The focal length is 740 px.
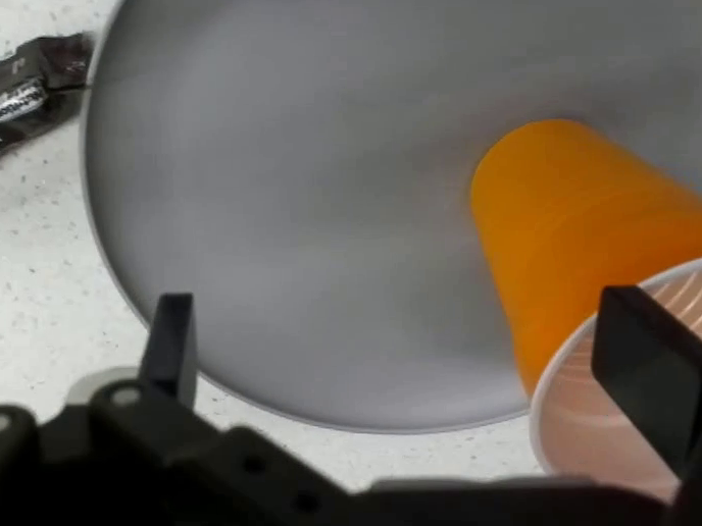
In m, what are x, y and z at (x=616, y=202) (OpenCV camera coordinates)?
(0.075, -0.017, 0.223)

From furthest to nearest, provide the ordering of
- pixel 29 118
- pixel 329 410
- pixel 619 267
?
pixel 329 410, pixel 29 118, pixel 619 267

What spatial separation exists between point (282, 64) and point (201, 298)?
0.353ft

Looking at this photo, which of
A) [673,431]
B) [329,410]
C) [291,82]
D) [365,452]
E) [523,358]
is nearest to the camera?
[673,431]

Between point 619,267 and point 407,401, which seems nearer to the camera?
point 619,267

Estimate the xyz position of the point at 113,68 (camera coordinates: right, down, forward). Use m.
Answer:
(-0.084, -0.069, 0.254)

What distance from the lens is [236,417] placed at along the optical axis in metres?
0.368

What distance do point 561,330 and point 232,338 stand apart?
167 mm

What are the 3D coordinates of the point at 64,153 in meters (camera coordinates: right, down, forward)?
(-0.113, -0.043, 0.282)

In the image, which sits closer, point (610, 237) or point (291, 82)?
point (610, 237)

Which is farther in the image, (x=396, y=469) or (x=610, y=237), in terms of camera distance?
(x=396, y=469)

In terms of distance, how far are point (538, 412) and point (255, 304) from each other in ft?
0.488

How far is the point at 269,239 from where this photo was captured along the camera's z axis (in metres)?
0.308

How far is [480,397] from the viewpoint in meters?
0.364

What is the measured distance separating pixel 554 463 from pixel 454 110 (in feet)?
0.437

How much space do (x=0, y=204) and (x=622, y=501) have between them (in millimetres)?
267

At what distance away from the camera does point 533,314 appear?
219 mm

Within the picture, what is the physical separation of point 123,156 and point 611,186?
169 millimetres

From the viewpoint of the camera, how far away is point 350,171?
0.972 feet

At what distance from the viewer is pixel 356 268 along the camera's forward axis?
32.1cm

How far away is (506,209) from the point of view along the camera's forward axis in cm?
26.1

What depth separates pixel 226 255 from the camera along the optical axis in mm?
309

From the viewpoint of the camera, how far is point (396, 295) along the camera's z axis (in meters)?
0.331
